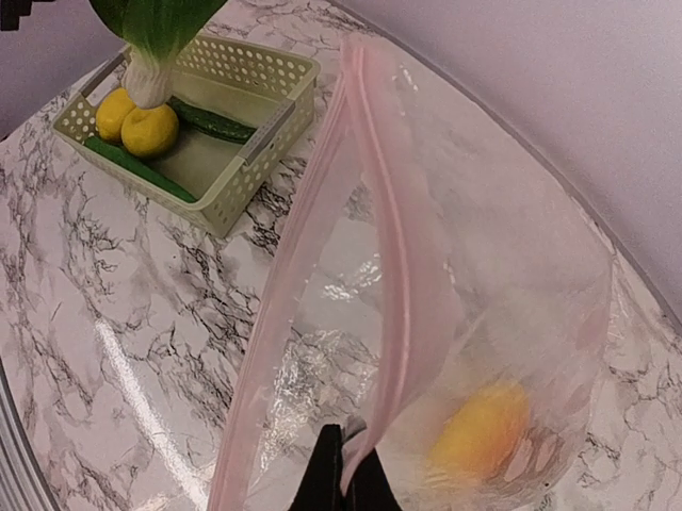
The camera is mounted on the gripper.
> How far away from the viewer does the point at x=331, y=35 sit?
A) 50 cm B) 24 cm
A) 50 cm
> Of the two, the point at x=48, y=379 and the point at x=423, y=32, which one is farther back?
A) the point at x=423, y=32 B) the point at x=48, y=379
A) the point at x=423, y=32
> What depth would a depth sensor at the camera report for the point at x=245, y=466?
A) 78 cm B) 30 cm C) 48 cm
B) 30 cm
